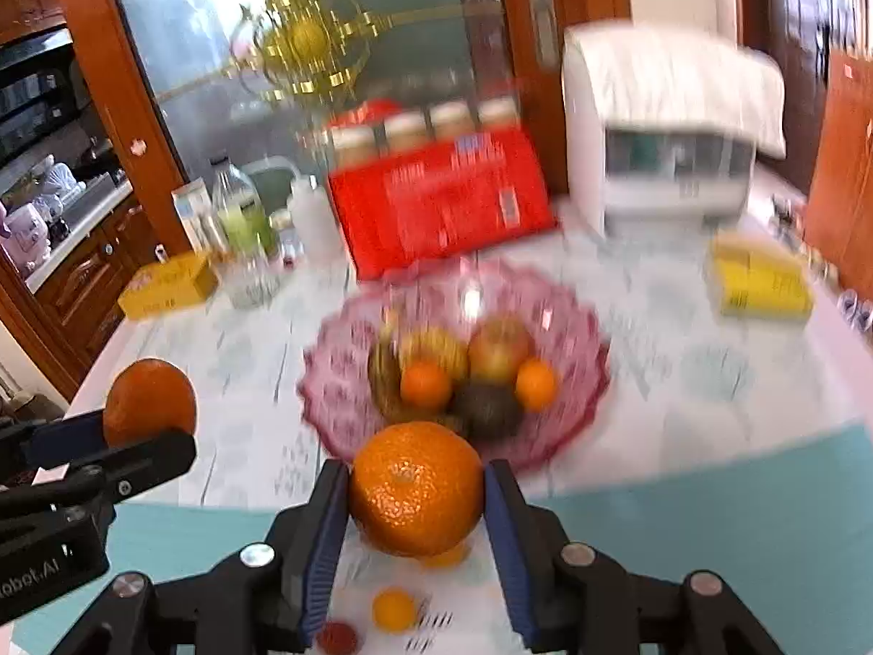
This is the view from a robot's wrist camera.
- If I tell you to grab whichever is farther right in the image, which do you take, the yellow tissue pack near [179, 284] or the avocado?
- the avocado
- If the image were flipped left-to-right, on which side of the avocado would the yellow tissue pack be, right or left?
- right
